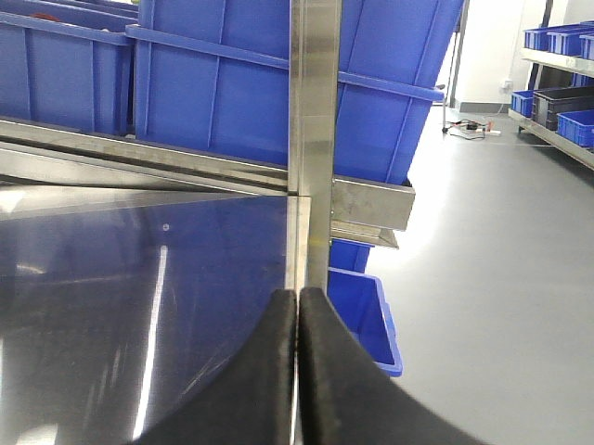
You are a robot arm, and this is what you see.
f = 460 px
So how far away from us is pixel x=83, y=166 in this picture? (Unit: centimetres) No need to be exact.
~68 cm.
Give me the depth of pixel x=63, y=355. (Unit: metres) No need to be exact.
~0.34 m.
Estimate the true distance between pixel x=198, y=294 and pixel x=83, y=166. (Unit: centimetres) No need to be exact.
~37 cm.
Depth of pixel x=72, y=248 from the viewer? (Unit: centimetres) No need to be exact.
~50 cm.
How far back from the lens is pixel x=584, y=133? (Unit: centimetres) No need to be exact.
~309 cm.
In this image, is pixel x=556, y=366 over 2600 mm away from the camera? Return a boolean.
False
